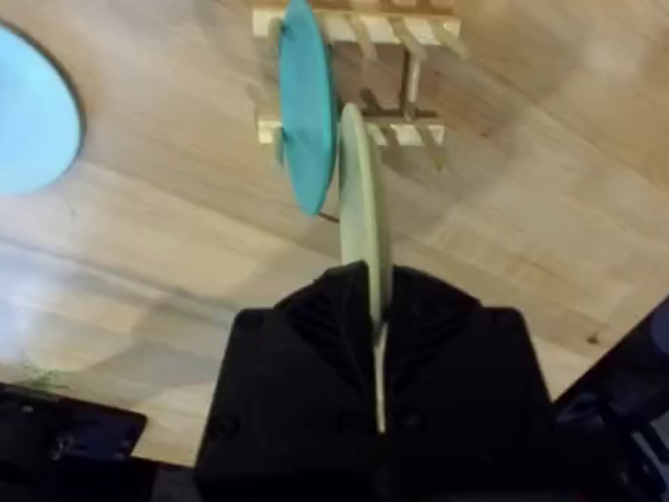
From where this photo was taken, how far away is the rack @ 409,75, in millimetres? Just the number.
332
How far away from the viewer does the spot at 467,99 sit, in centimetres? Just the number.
34.9
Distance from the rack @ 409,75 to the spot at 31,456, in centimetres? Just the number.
43.2
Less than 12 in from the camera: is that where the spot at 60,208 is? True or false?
false
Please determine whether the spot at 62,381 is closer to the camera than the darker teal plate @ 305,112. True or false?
false
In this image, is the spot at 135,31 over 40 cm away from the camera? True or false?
false
